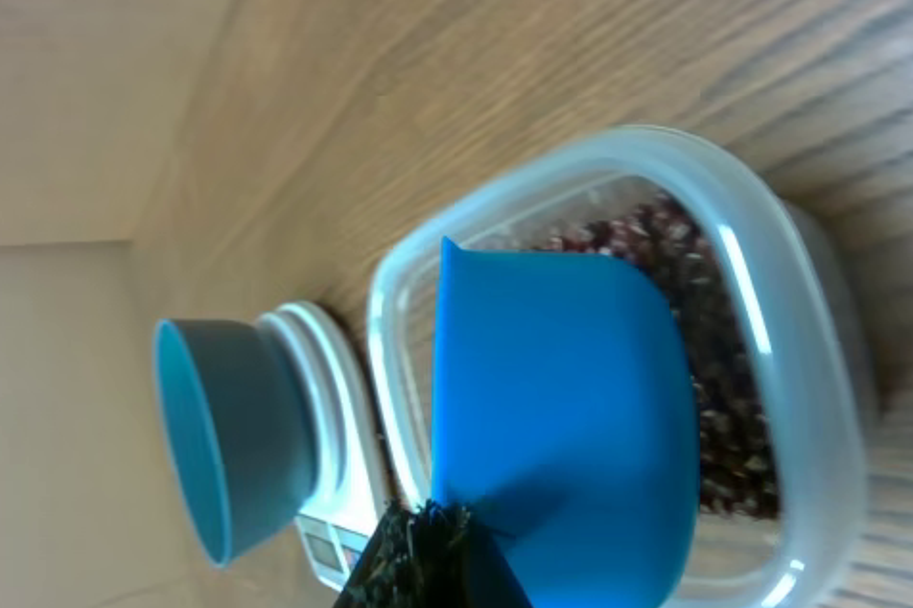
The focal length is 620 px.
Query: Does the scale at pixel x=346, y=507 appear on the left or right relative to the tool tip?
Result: I'm going with left.
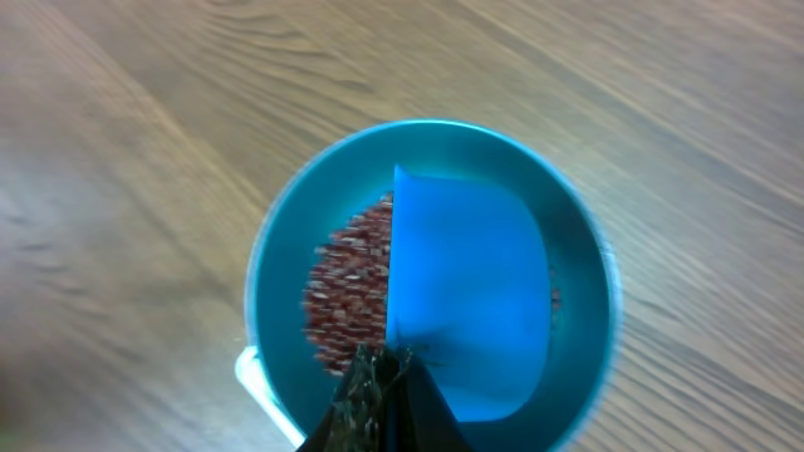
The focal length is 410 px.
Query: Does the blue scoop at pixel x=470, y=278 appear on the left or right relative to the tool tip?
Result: I'm going with right.
